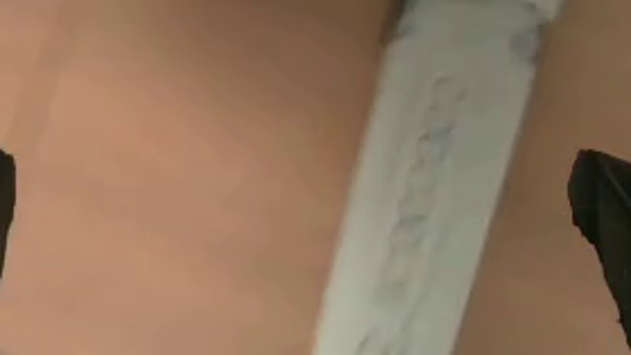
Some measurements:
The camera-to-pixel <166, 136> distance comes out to 227 mm.
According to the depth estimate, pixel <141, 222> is 225 mm from the camera.
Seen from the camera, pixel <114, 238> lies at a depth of 224 mm.
